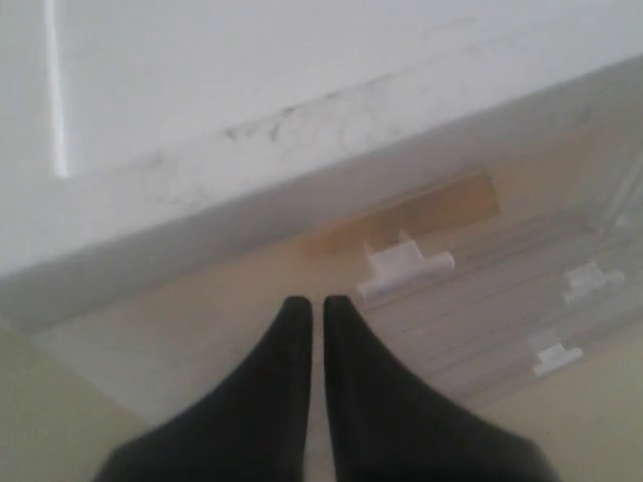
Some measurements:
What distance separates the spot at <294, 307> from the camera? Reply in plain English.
Along the camera's viewing axis, the spot at <294, 307> is 4.3 in out.
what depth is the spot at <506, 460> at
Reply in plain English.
The camera sees the spot at <506, 460> at a depth of 2.1 in.
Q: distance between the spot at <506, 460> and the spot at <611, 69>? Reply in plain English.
The spot at <611, 69> lies at a distance from the spot at <506, 460> of about 3.7 in.
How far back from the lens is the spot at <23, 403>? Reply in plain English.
Along the camera's viewing axis, the spot at <23, 403> is 12.3 in out.
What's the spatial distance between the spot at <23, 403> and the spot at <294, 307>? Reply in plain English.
The 3D distance between the spot at <23, 403> and the spot at <294, 307> comes to 11.3 in.
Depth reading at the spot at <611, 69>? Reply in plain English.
The spot at <611, 69> appears at a camera distance of 4.4 in.
